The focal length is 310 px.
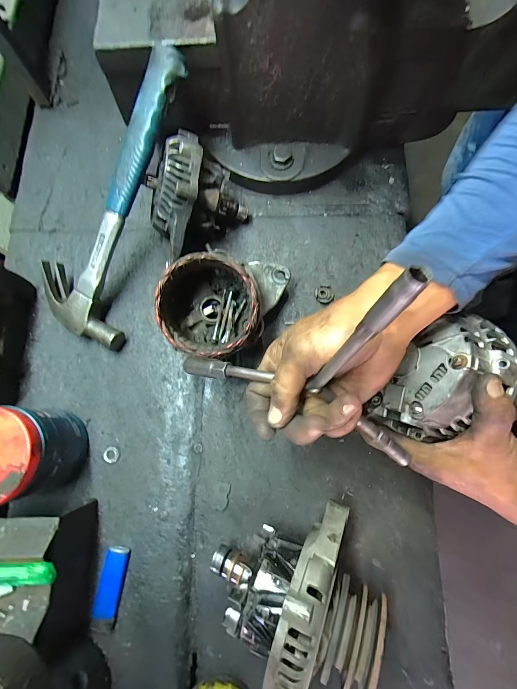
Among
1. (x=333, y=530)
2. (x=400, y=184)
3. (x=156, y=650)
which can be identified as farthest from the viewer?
(x=400, y=184)

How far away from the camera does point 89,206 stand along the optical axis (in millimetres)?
478

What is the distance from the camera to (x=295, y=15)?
293 mm

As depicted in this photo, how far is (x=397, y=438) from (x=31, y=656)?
31.9 centimetres

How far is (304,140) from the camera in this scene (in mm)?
431

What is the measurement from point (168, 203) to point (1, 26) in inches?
14.53

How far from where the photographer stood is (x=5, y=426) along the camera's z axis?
293 mm

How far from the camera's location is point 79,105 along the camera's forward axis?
0.531 metres

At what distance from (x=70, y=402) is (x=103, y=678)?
0.292m

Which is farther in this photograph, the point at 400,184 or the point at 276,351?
the point at 400,184

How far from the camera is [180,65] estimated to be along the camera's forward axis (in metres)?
0.321

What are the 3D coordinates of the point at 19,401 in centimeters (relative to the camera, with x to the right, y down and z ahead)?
(-30.6, 7.3, 39.7)

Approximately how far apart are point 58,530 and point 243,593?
0.187m

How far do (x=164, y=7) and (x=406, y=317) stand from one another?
43.2cm

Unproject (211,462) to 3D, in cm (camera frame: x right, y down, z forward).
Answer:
(-5.8, 14.4, 37.9)

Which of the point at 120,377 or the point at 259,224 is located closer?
the point at 120,377

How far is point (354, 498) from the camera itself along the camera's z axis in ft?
1.217

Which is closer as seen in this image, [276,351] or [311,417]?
[311,417]

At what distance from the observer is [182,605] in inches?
13.64

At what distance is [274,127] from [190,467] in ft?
1.479

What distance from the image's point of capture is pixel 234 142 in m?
0.438

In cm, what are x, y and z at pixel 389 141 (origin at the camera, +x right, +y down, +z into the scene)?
(19.0, -29.4, 44.8)

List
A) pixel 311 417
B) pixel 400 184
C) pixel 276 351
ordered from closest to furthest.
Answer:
pixel 311 417
pixel 276 351
pixel 400 184
